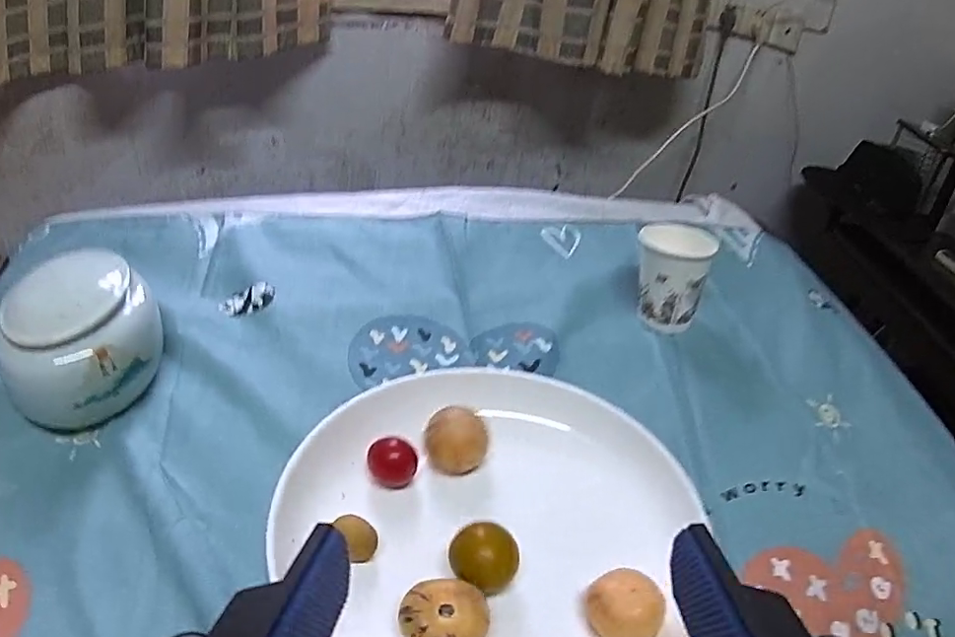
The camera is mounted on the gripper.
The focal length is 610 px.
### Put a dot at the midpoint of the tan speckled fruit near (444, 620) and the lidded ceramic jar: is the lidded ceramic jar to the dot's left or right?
left

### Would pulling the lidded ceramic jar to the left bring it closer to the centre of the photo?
no

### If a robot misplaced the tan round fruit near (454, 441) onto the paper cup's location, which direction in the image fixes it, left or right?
left

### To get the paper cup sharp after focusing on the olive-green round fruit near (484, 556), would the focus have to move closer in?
no

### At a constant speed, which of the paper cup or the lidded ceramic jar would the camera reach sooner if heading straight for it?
the lidded ceramic jar

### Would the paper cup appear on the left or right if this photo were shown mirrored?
left

